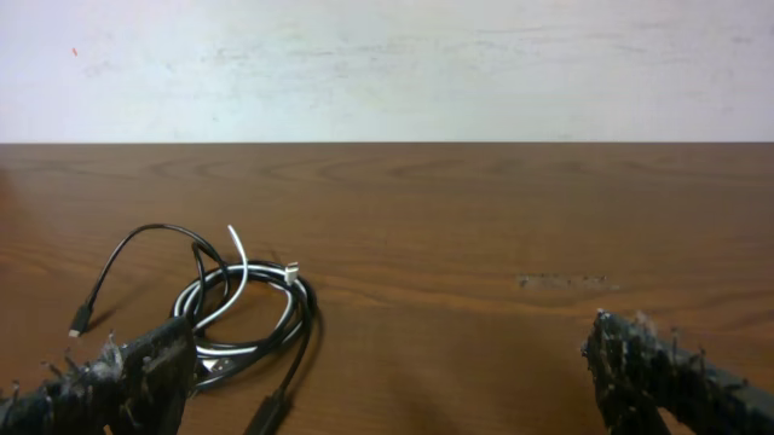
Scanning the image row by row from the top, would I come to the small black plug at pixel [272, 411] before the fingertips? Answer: No.
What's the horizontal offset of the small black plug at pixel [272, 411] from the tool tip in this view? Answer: Left: 72 millimeters.
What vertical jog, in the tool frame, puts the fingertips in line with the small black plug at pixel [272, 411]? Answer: Down: 147 millimeters.
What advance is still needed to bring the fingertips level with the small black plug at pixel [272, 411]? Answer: About 104 millimeters.
